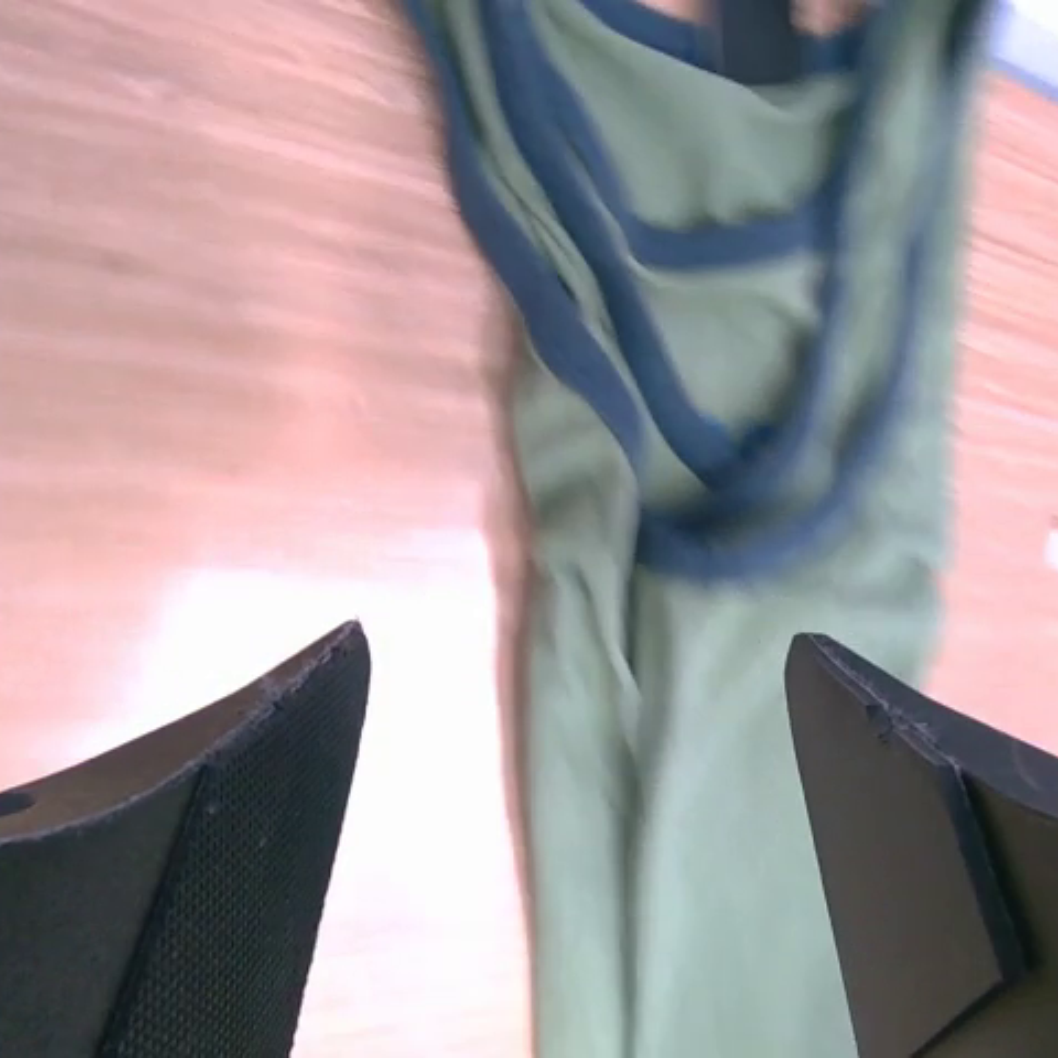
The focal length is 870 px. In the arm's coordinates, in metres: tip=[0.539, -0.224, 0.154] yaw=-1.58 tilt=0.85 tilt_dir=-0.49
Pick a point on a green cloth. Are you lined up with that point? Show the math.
Green cloth: at (682, 935)
Going straight down, the gripper lands at: (379, 533)
Error right in the picture ≈ 0.120 m
Error up in the picture ≈ -0.177 m
Picture right, in the arm's axes = (cos(yaw), sin(yaw)) = (cos(-1.58), sin(-1.58)) = (-0.009, -1.000)
Picture up, in the arm's axes = (-sin(yaw), cos(yaw)) = (1.000, -0.009)
Move = error right × picture right + error up × picture up = 0.120 × (-0.009, -1.000) + (-0.177) × (1.000, -0.009) = (-0.178, -0.118) m
Target = tip + move = (0.539, -0.224) + (-0.178, -0.118) = (0.361, -0.342) m
Distance to move = √((-0.178)² + (-0.118)²) = 0.214 m
Lined up (within 0.02 m)? 0.214 ≥ 0.02, so no
